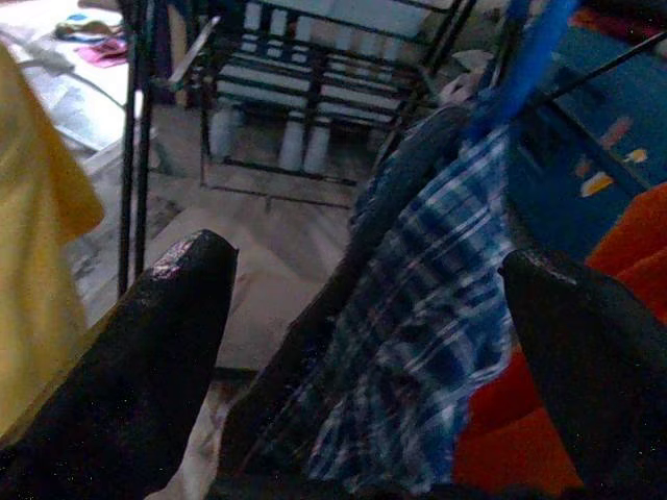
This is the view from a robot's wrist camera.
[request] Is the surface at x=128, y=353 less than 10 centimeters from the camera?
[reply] yes
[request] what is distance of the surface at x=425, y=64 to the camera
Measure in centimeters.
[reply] approximately 101.5 centimeters
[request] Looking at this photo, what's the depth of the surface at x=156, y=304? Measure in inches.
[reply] approximately 2.7 inches
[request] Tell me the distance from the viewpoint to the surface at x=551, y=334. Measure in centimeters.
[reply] approximately 8.4 centimeters
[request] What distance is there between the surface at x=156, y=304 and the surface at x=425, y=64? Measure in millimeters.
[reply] approximately 1077 millimeters
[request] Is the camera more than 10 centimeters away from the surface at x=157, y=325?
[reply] no
